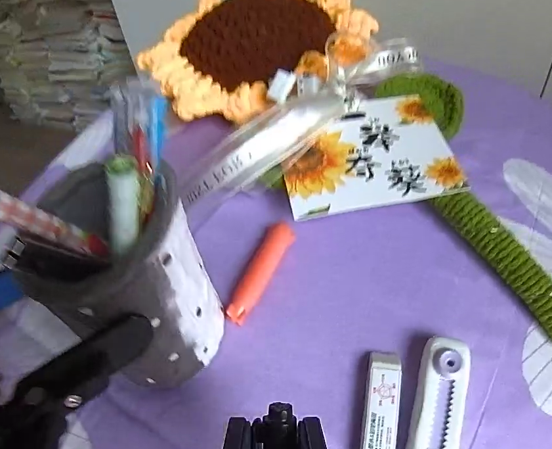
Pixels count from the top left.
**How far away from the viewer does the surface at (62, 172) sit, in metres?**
0.319 m

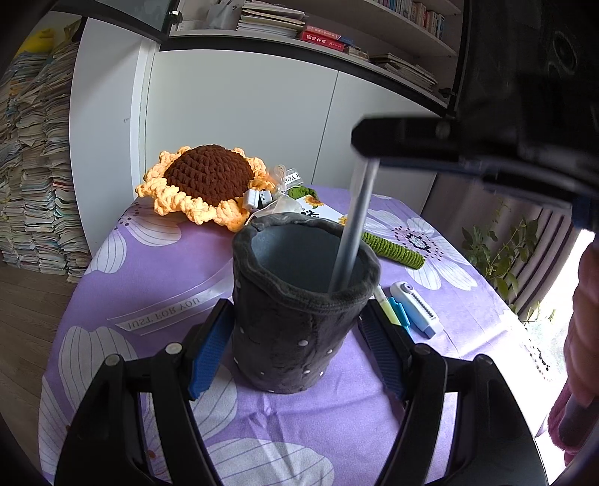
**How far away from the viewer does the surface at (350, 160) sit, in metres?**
0.701 m

